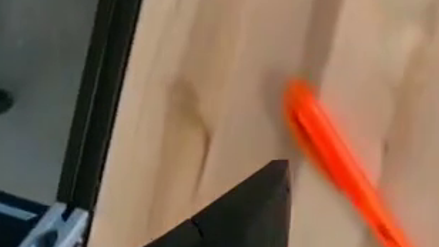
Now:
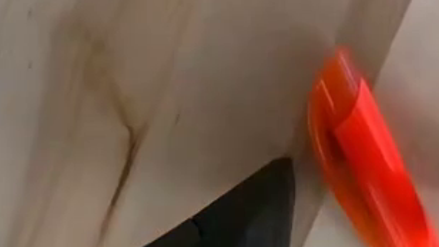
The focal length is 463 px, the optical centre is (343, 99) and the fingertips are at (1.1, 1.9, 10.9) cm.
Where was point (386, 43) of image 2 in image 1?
[326, 73]
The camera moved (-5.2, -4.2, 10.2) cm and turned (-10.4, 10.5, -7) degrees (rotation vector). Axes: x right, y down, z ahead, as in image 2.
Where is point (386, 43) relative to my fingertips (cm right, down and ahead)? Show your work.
Same point in image 1: (326, 73)
Lens distortion: small
Corrected for the turn = (326, 73) rotated by (10.4, -10.5, 7) degrees = (247, -22)
Parallax in x = 247 - 386 = -139 px
Pixels from centre = 247 - 343 = -96 px
Depth = (focal length × move right - pixels from centre × move ahead) / parallax = (463 × (-5.2) - (-96) × 10.2) / (-139) = (-2407.6 - (-979.2)) / (-139) = -1428.4 / (-139) = 10.3 cm
Right of the camera = (x - centre x) × depth / focal length = (386 - 343) × 10.3 / 463 = 1.0 cm
Down from the camera = (y - centre y) × depth / focal length = (43 - 99) × 10.3 / 463 = -1.2 cm
Offset = (right, down, depth) - fingertips = (1.0, -1.2, 10.3) - (1.1, 1.9, 10.9) = (-0.1, -3.1, -0.6) cm
Would closing now pinch that exact spot? no
